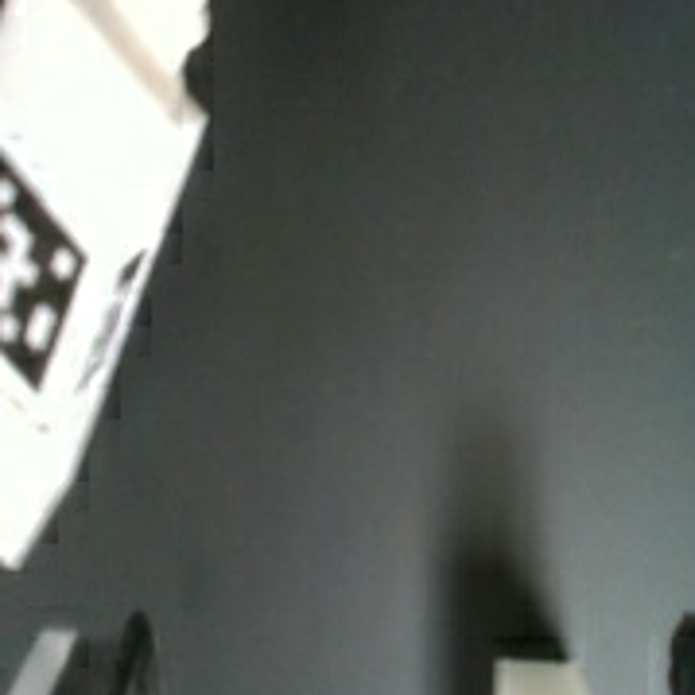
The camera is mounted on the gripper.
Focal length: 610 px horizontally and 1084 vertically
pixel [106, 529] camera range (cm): 16
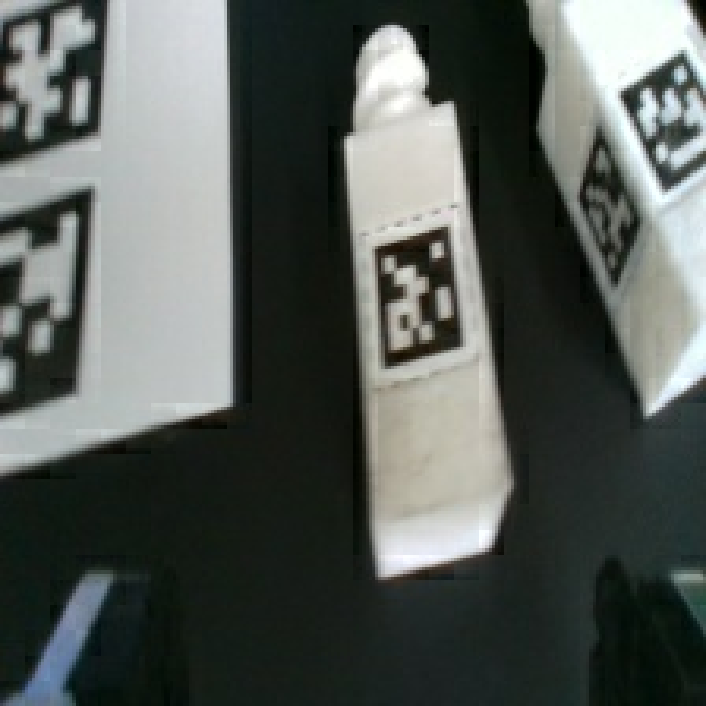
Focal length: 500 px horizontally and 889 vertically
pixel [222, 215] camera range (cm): 17
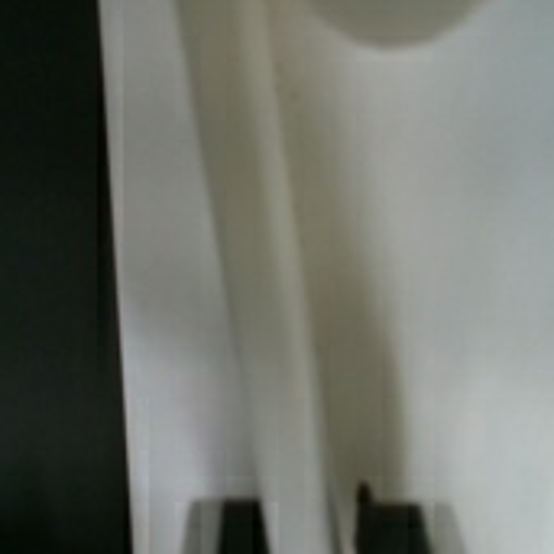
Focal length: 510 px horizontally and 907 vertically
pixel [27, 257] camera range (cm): 10
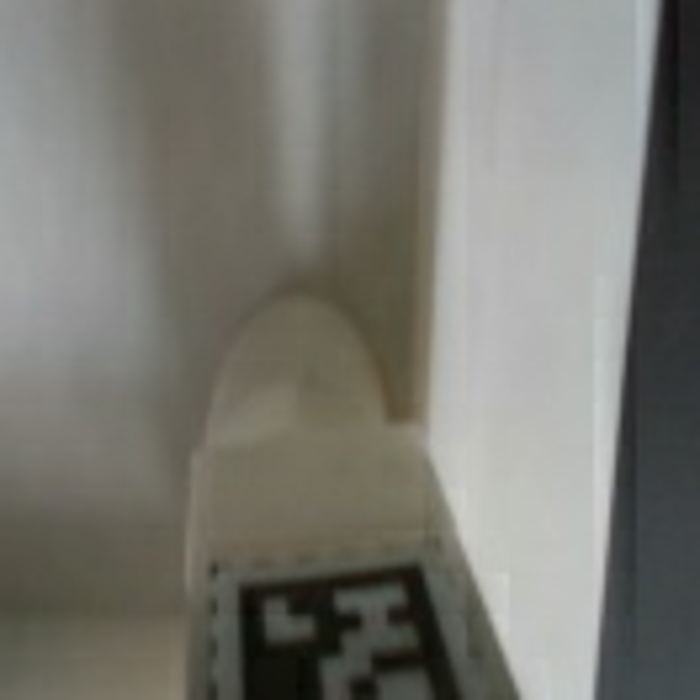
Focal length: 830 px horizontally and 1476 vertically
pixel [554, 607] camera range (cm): 13
